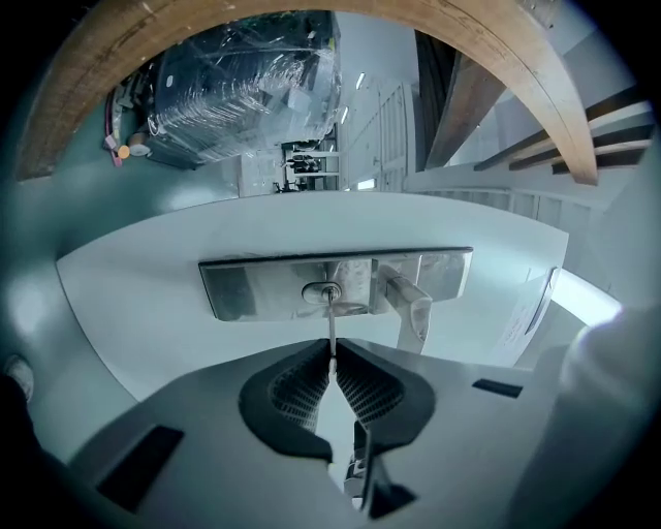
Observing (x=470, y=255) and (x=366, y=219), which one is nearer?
(x=366, y=219)

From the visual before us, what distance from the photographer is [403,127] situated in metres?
1.749

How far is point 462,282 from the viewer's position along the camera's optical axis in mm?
186

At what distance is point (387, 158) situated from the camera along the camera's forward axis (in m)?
2.345

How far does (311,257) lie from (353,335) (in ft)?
0.388

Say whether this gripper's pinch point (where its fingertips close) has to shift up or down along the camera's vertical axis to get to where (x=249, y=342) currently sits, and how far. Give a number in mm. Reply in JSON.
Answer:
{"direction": "down", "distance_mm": 49}

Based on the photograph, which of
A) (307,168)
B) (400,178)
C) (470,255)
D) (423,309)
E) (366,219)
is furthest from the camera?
(307,168)

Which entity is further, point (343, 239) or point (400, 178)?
point (400, 178)

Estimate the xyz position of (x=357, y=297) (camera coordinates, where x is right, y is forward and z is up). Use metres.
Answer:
(0.029, 0.167, -0.036)

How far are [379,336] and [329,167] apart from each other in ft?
18.173

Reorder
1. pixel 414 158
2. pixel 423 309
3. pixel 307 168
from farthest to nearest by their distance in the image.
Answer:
pixel 307 168, pixel 414 158, pixel 423 309

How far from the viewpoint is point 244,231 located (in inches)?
5.35

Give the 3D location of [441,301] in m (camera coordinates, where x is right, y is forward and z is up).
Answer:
(0.163, 0.201, -0.054)

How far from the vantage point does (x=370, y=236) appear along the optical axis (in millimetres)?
154

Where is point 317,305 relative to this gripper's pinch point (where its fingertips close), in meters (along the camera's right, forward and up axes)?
(-0.023, 0.056, 0.009)

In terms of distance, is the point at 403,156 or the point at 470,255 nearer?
the point at 470,255

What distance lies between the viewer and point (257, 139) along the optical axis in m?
0.691

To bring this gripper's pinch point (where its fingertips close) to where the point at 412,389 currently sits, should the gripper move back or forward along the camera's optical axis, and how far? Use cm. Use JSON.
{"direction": "back", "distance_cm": 6.4}

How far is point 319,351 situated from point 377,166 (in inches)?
132.74

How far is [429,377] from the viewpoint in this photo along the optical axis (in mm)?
49

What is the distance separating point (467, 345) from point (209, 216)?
1.644ft

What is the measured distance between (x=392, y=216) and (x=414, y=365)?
5.31 inches

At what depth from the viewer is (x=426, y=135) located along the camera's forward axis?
1.399 m

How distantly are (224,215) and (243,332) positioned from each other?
0.458 feet

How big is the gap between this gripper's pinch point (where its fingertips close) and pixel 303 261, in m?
0.076

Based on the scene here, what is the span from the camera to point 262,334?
176 millimetres

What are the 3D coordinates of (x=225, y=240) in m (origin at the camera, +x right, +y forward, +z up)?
(-0.104, 0.135, 0.024)
